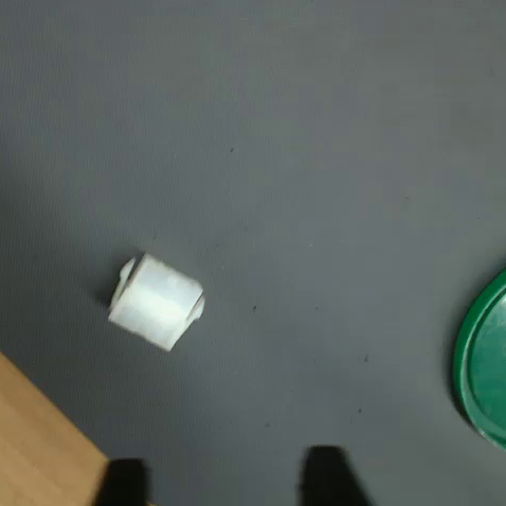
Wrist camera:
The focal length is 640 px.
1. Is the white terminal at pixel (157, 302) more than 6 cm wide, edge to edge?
No
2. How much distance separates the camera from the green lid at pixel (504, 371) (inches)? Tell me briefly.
From the lens, the green lid at pixel (504, 371) is about 9.7 in away.
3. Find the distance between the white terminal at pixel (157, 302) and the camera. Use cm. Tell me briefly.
The z-distance from the camera to the white terminal at pixel (157, 302) is 21.9 cm.
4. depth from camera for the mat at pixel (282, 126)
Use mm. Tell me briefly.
The camera sees the mat at pixel (282, 126) at a depth of 218 mm.
